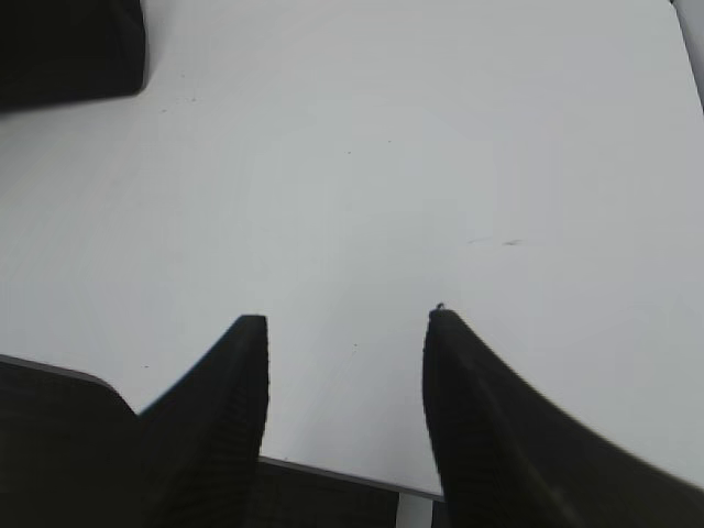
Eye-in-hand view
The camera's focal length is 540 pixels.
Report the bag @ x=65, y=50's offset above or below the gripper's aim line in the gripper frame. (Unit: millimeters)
Up 38 millimeters
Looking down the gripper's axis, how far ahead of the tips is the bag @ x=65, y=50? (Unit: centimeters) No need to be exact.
Approximately 33 centimeters
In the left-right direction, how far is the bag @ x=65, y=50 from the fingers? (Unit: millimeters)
Left 201 millimeters
